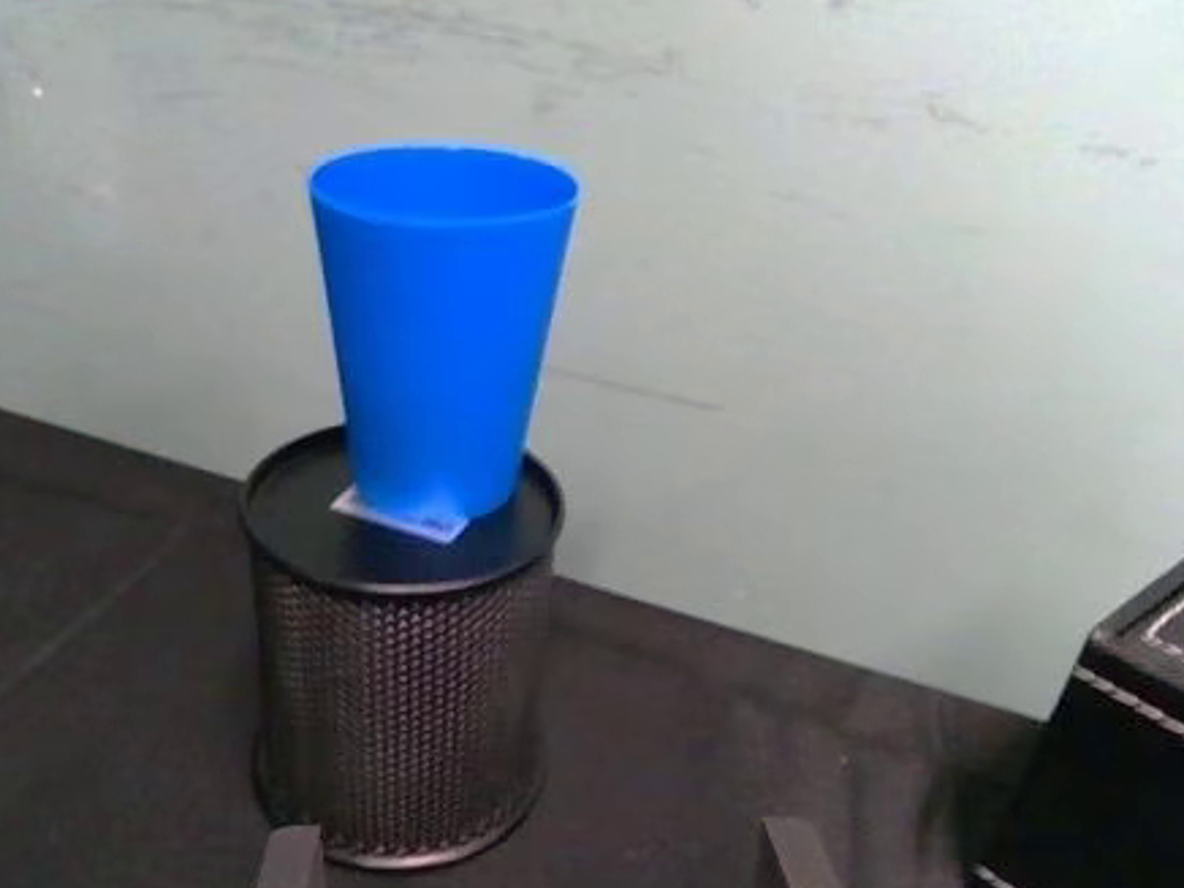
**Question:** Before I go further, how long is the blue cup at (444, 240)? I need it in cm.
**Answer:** 9.5

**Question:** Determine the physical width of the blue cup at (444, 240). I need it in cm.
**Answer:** 4.9

